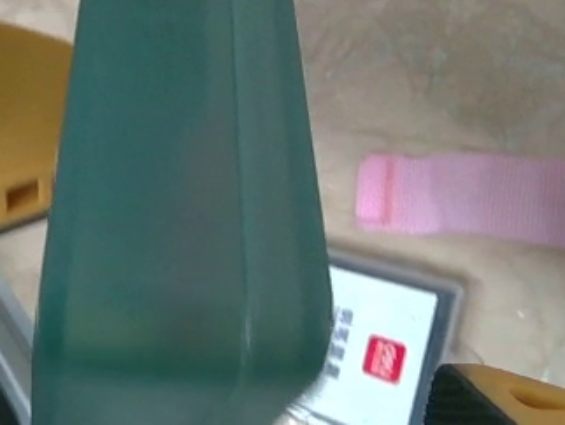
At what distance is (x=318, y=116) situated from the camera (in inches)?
10.20

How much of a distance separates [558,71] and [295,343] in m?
0.186

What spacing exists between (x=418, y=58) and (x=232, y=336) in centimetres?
19.8

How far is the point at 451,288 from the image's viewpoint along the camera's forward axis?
0.717 ft

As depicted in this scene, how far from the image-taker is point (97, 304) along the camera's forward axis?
65 millimetres

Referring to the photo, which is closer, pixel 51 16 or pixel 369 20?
pixel 369 20

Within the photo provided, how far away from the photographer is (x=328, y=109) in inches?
10.15

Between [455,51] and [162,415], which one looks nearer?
[162,415]

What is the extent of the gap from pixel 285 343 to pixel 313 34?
217 mm

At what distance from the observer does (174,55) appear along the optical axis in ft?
0.255

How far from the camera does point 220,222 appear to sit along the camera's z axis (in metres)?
0.069

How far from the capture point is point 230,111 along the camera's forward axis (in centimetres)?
7.5

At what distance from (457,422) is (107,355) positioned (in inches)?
1.91

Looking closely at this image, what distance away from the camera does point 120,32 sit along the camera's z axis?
7.9cm

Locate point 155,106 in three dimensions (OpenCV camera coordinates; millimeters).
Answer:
(-14, -12, 75)

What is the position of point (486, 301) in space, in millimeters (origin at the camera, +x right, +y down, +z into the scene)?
(60, 26, 219)

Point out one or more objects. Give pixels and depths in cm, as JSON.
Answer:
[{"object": "strap", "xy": [497, 199], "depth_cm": 22.1}, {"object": "box", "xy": [167, 188], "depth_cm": 7.0}]

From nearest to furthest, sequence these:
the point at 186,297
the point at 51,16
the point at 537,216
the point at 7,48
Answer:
the point at 186,297 < the point at 7,48 < the point at 537,216 < the point at 51,16
